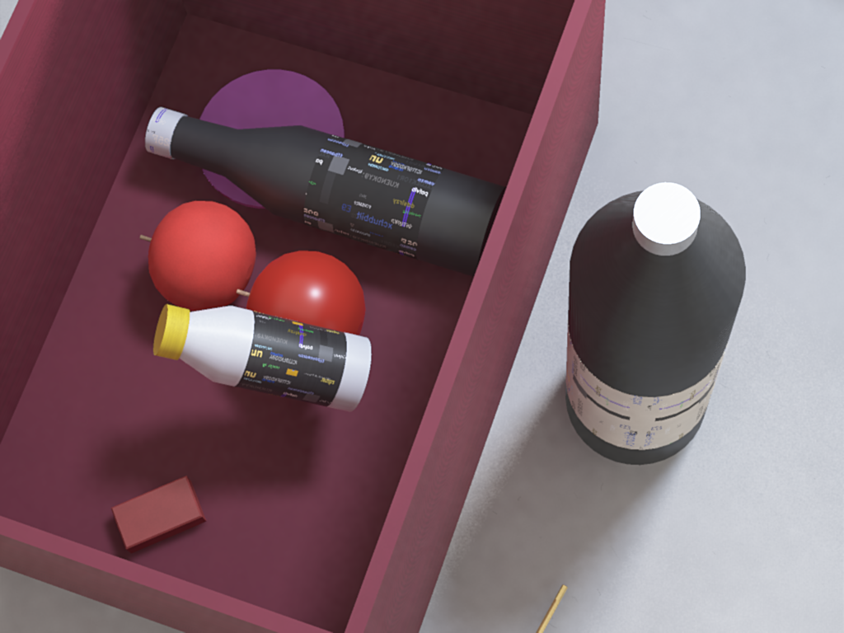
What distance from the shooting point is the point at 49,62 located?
101.3 cm

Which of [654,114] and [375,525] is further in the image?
[654,114]

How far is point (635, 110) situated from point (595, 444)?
0.767ft

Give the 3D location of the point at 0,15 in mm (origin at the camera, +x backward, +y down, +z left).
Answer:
(-1218, -209, 292)

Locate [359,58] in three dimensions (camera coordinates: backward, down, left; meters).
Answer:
(-1.174, -0.172, 0.042)

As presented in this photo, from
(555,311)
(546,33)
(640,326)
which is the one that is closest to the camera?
(640,326)

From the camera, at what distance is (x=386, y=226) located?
3.571ft

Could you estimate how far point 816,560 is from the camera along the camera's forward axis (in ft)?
3.48

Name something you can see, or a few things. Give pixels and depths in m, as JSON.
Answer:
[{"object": "bottle", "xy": [342, 186], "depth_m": 1.089}]

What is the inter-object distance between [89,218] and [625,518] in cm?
39.6

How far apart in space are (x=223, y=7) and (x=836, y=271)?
437mm

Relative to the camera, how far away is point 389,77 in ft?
3.87

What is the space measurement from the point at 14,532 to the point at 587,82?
0.42 meters

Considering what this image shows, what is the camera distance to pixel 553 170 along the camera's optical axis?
3.310 ft

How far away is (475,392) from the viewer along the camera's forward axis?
3.211ft

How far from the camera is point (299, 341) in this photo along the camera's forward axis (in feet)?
3.33

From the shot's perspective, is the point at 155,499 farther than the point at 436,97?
No

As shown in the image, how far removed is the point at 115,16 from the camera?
1086 mm
